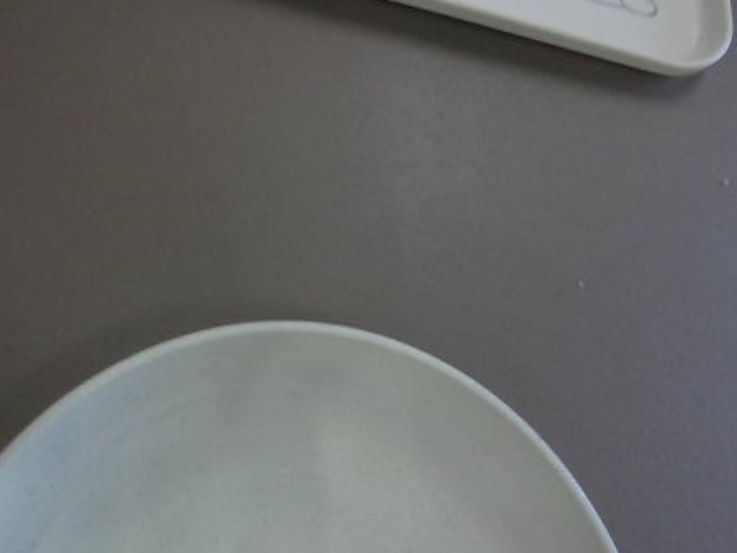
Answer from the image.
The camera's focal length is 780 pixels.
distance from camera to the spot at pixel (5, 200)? 0.249 m
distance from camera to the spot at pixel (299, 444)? 0.241 m
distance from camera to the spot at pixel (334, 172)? 0.287 m
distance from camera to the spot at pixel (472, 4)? 0.318 m
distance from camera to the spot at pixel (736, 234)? 0.326 m
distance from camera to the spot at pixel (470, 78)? 0.319 m
